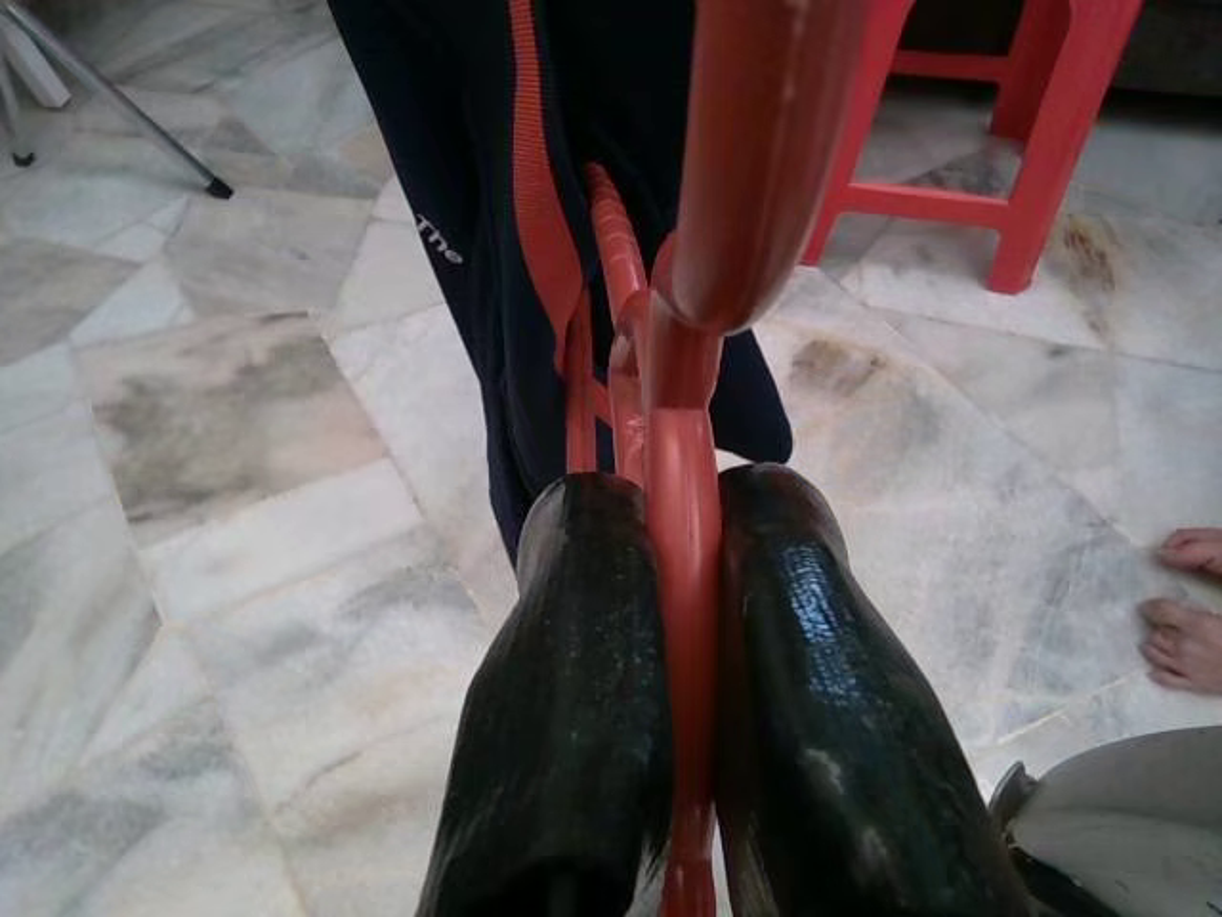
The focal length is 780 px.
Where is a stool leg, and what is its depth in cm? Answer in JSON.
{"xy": [1037, 195], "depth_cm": 98.6}
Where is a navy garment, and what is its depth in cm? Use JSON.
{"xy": [434, 58], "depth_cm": 18.7}
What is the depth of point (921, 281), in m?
1.114
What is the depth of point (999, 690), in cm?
81.0
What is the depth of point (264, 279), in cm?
116.4
